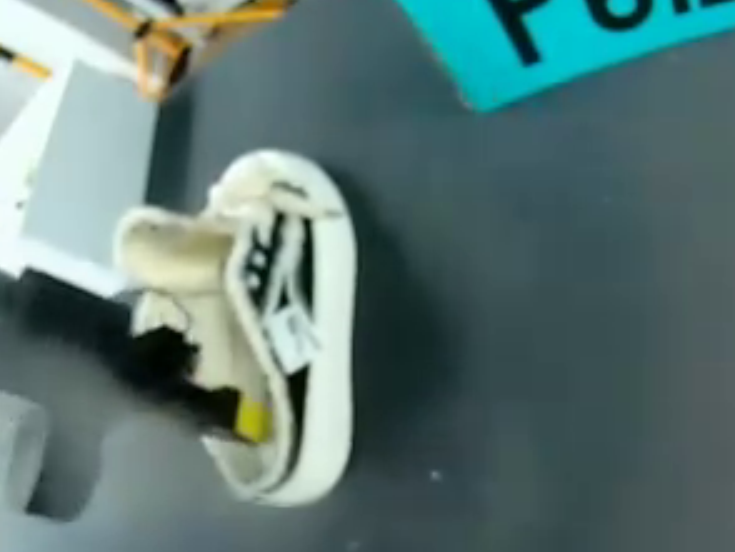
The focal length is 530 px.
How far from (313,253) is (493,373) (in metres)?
0.138

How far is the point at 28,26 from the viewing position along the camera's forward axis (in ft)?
5.662

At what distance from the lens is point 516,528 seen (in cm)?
24.4

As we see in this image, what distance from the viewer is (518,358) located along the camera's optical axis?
0.925 ft

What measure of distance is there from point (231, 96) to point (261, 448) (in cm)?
40.8

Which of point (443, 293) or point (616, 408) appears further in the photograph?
point (443, 293)

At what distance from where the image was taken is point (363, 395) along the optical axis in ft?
1.062

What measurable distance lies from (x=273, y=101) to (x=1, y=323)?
1.228 feet

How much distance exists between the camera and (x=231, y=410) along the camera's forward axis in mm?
280

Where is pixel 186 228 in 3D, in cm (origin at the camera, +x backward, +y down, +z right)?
(-30.9, -3.1, -10.8)

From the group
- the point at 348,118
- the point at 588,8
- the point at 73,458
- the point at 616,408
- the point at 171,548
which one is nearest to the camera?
the point at 73,458

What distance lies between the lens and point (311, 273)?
1.111 ft

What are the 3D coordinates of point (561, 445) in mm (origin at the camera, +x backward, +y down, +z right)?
(-250, 81, 103)

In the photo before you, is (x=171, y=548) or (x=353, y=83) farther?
(x=353, y=83)

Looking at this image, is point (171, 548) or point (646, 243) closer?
point (646, 243)

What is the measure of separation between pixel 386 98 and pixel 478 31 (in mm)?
132

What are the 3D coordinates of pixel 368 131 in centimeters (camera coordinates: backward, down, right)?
(-41.4, -11.6, 0.4)

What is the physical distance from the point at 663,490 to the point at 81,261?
51.7cm

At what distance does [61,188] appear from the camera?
1.561 feet

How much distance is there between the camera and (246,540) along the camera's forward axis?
32.4 cm

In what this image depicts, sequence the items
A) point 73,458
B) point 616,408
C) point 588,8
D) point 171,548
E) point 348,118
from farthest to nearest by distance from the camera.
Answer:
1. point 348,118
2. point 171,548
3. point 588,8
4. point 616,408
5. point 73,458

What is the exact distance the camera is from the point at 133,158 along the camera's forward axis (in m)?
0.587

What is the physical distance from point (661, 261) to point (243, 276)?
231 mm
